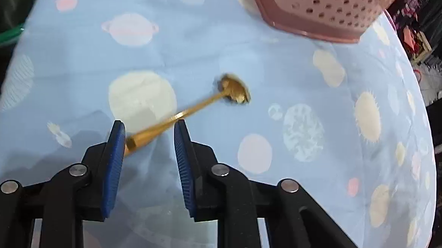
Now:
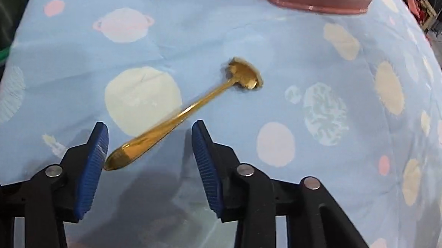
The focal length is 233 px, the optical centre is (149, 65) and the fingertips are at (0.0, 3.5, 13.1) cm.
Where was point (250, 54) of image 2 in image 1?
[242, 70]
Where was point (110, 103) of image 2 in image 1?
[112, 101]
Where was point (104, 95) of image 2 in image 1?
[107, 93]
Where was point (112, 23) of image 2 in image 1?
[120, 26]
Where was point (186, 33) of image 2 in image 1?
[187, 44]
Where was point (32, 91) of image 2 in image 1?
[39, 80]
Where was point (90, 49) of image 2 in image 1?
[97, 49]
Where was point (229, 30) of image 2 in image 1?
[226, 46]
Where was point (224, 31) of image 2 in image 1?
[221, 46]
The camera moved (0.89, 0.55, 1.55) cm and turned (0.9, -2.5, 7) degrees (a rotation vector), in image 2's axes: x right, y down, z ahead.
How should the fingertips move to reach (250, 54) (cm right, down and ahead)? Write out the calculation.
In image 1: (242, 70)
Lens distortion: small
Corrected for the turn = (242, 70) rotated by (-0.9, 2.5, -7) degrees = (254, 62)
Disparity in y = 62 - 54 = 8 px, too small to triangulate
Depth ≈ 16.1 cm
Right of the camera ≈ 7.6 cm
Down from the camera ≈ -0.9 cm
From the fingertips = (right, down, depth) - fingertips = (7.6, -0.9, 16.1) - (0.0, 3.5, 13.1) = (7.6, -4.4, 3.0) cm
Would the fingertips close on that exact spot? no
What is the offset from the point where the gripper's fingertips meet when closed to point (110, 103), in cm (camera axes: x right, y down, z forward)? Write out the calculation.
In image 1: (112, 101)
Lens distortion: small
Corrected for the turn = (112, 101) rotated by (-0.9, 2.5, -7) degrees = (127, 108)
Disparity in x = 127 - 110 = 17 px
Pixels from centre = 127 - 149 = -22 px
Depth = (focal length * move right - pixels from centre * move ahead) / disparity = (233 * 0.89 - (-22) * 1.55) / 17 = (207.37 - (-34.1)) / 17 = 241.47 / 17 = 14.2 cm
Right of the camera = (x - centre x) * depth / focal length = (110 - 149) * 14.2 / 233 = -2.4 cm
Down from the camera = (y - centre y) * depth / focal length = (103 - 65) * 14.2 / 233 = 2.3 cm
From the fingertips = (right, down, depth) - fingertips = (-2.4, 2.3, 14.2) - (0.0, 3.5, 13.1) = (-2.4, -1.2, 1.1) cm
Would the fingertips close on that exact spot? maybe
